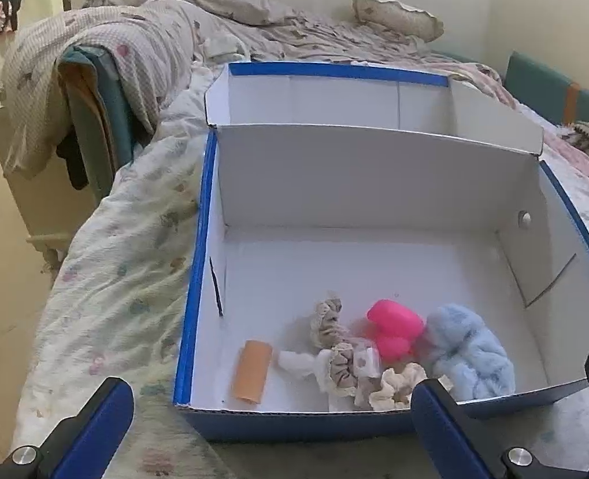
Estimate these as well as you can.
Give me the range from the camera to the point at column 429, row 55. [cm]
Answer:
137.7 centimeters
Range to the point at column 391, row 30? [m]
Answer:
1.391 meters
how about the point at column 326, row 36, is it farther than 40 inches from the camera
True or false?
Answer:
true
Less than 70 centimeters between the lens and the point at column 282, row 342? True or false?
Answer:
true
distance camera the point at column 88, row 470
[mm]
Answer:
61 millimeters
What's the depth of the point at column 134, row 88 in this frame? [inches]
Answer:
19.8 inches
